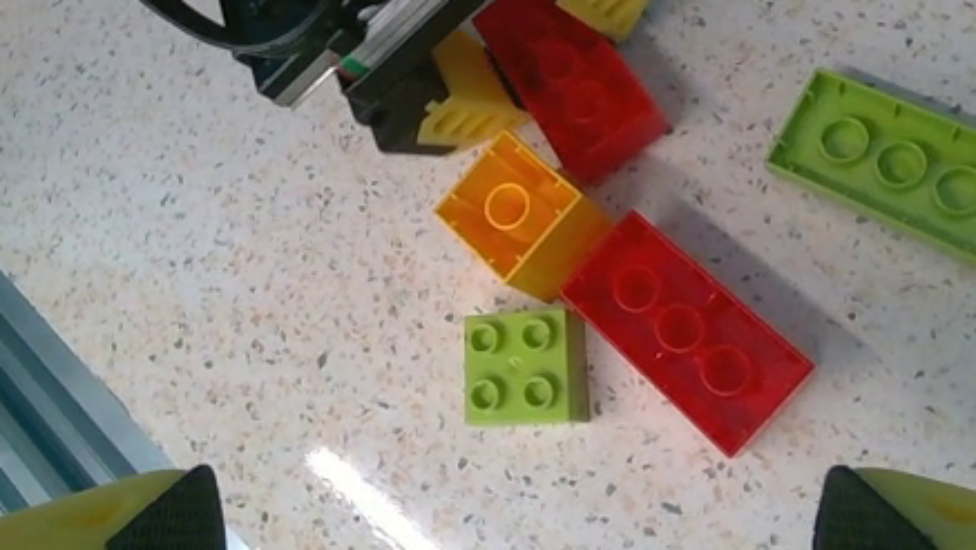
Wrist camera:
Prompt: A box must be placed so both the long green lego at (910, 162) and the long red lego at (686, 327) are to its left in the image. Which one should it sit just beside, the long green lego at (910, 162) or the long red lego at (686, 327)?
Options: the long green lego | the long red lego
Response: the long green lego

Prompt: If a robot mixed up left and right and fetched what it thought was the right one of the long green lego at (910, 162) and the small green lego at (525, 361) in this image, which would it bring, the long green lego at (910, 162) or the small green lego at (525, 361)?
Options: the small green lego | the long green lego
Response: the small green lego

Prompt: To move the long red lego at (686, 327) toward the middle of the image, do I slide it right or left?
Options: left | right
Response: left

